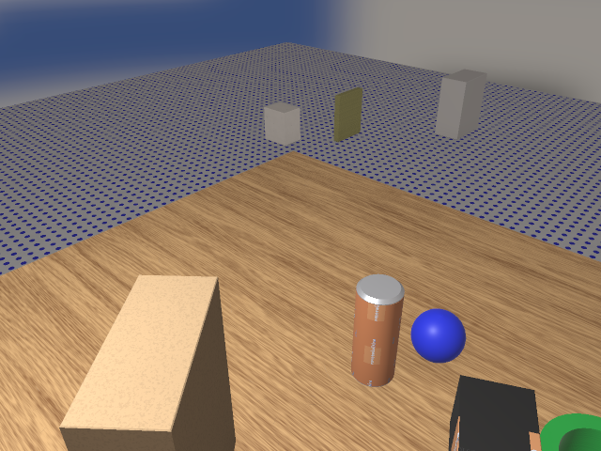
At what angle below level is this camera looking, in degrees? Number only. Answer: 31
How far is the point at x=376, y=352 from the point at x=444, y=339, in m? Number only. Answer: 0.090
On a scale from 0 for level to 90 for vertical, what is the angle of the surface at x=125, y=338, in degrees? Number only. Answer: 0
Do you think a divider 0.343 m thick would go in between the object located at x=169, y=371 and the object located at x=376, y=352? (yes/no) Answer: No
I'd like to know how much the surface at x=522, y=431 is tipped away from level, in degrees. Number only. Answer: 0
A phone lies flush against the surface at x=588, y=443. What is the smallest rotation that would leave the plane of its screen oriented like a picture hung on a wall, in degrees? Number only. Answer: 0
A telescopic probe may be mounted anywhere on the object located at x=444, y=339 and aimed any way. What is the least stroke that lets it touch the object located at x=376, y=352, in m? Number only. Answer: 0.028
